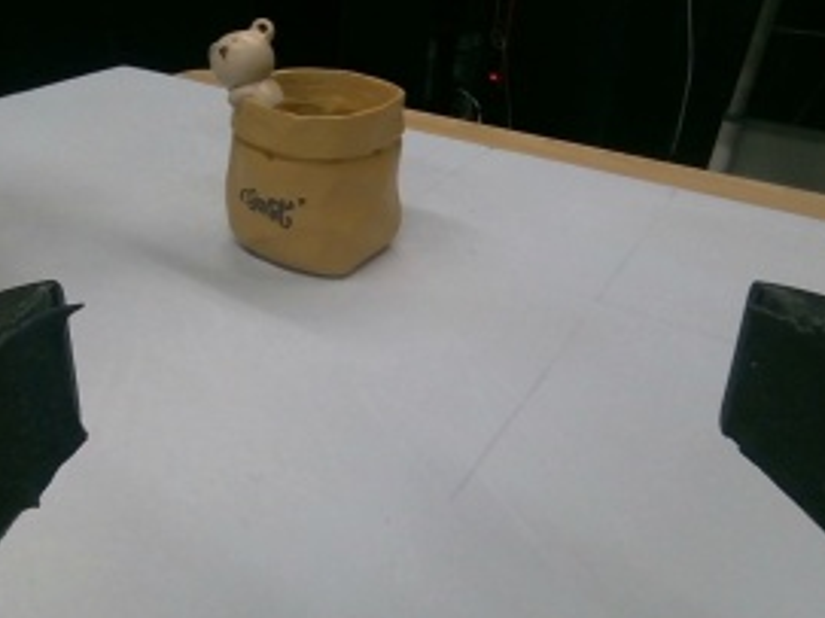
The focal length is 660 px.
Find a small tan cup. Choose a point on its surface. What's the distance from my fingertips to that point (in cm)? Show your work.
Where the fingertips would meet: pixel (395, 324), depth ≈ 11.2 cm
Small tan cup: pixel (315, 205), depth ≈ 28.3 cm
Forward = object depth - fingertip depth = 28.3 - 11.2 = 17.1 cm
Right of the fingertips ≈ -2.1 cm
Down from the fingertips ≈ -4.1 cm
Straight-line distance = √(forward² + right² + down²) = √(17.1² + (-2.1)² + (-4.1)²) = 17.7 cm
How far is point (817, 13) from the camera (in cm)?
133.1
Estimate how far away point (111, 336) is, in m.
0.267
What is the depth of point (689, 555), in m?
0.179
